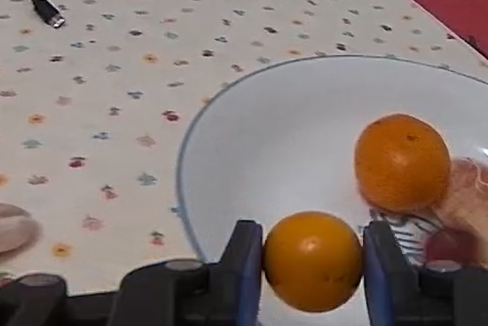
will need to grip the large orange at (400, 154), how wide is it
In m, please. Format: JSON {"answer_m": 0.040}
